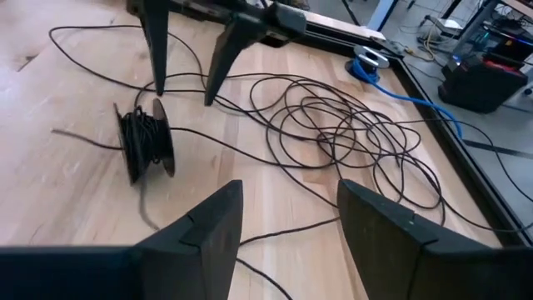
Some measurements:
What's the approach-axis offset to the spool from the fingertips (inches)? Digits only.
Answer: 3.9
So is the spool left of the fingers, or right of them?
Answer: left
